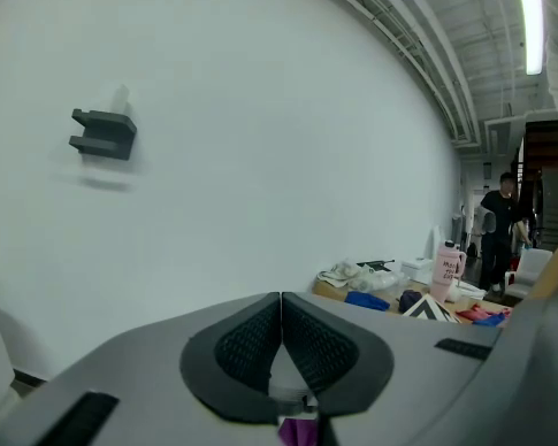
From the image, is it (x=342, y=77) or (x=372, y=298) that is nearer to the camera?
(x=372, y=298)

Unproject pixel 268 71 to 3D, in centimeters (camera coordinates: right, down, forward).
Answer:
(-4.1, -54.6, 49.7)

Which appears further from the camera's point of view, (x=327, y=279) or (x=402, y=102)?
(x=402, y=102)

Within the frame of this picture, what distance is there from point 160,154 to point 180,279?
1.196 ft

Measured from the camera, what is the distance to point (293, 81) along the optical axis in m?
0.55

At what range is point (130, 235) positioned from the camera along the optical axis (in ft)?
1.29

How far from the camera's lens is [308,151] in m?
0.62

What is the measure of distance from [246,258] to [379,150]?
0.88 m

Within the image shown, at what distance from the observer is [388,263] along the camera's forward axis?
2.989 ft

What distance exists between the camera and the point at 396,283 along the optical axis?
642 mm

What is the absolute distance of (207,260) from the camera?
0.51 metres

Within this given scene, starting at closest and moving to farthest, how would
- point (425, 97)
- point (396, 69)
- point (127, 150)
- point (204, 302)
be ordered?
point (127, 150), point (204, 302), point (396, 69), point (425, 97)

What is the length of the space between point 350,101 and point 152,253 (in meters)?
1.01

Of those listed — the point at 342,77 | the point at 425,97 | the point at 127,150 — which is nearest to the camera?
the point at 127,150

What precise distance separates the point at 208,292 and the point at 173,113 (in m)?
0.55

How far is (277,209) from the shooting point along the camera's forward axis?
0.59 metres

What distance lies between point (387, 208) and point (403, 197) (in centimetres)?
23.7

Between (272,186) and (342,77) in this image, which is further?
(342,77)

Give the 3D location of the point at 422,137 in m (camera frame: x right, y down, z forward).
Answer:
(1.256, -0.727, 1.138)

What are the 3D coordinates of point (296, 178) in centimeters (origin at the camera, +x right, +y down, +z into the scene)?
(6.2, -16.0, 61.2)

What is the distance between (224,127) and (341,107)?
1.799 feet

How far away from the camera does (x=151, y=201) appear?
16.20 inches

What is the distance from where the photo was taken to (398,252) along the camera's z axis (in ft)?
3.48
